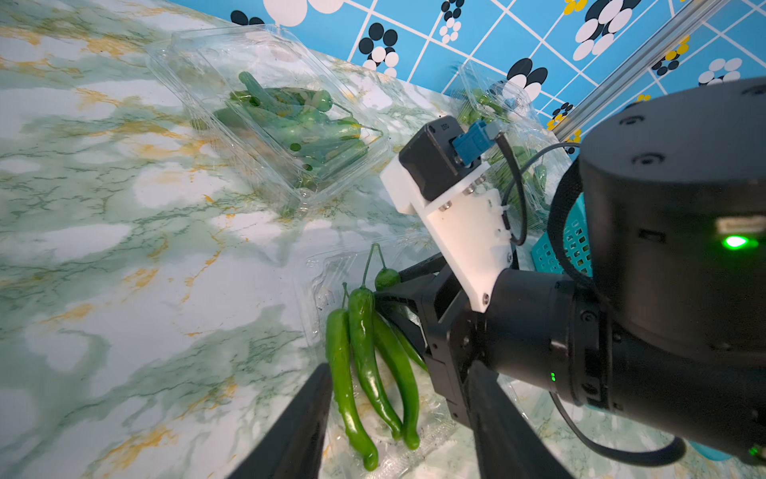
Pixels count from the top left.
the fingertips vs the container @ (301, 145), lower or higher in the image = Lower.
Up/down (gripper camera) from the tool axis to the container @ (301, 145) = Up.
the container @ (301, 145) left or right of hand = Left.
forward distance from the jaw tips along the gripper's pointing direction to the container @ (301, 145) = 6.6 inches.
